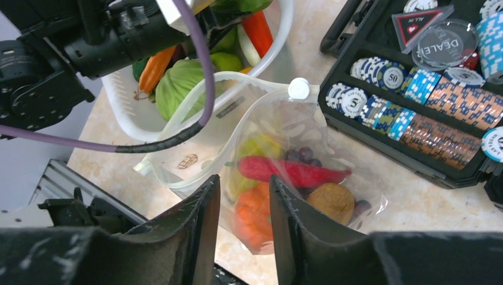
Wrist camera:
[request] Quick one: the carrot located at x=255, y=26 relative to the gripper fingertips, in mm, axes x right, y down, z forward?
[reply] (10, -195, 230)
